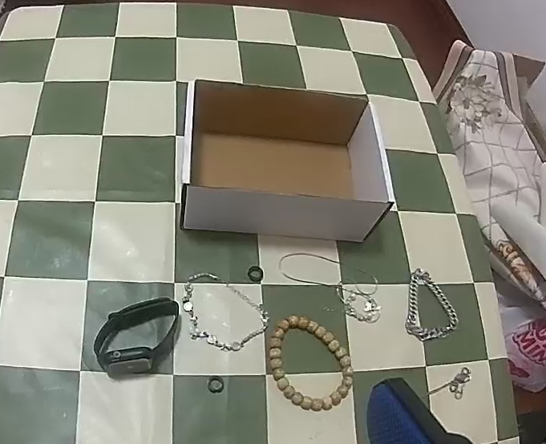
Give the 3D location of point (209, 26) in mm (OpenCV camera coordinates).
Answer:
(-73, -253, 597)

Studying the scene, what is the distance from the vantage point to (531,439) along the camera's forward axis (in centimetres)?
85.5

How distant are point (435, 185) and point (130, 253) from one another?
341 millimetres

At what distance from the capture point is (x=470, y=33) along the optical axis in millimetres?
1365

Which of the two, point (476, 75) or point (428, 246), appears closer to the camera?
point (428, 246)

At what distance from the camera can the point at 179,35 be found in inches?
22.71

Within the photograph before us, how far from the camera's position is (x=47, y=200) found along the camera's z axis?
429 mm

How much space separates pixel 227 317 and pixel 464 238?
276 mm

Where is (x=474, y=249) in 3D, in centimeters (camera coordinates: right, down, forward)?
(22.3, 2.8, 50.9)

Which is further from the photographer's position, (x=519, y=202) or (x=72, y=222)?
(x=519, y=202)

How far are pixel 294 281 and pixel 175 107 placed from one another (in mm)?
228

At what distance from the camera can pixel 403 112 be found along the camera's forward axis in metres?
0.59

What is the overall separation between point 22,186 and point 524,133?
997 millimetres

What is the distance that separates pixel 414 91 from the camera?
61.3 centimetres

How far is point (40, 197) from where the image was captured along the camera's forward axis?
42.9 cm

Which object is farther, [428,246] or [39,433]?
[428,246]

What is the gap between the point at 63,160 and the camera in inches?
17.92

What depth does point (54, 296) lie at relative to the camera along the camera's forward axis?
0.39m

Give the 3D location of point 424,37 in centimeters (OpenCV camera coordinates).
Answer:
(51.6, -58.8, 147.5)

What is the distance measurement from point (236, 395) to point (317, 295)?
0.12 metres

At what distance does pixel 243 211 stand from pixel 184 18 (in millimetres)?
319

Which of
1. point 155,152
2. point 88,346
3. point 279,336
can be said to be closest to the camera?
point 88,346

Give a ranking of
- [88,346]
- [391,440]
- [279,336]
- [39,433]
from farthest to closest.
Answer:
1. [279,336]
2. [88,346]
3. [39,433]
4. [391,440]
